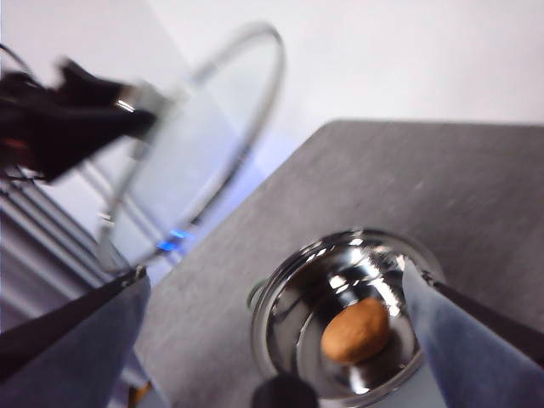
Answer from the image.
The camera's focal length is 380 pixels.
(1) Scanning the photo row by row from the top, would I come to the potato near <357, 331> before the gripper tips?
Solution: no
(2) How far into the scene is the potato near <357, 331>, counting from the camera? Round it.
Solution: 45 cm
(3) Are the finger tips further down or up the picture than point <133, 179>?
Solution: down
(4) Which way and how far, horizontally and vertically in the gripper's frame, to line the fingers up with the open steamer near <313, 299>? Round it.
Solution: 5 cm to the right and 26 cm down
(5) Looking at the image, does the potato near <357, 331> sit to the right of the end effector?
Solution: yes
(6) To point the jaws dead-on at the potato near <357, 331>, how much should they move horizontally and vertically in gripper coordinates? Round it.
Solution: 9 cm to the right and 23 cm down
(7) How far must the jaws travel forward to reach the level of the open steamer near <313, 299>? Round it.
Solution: 35 cm
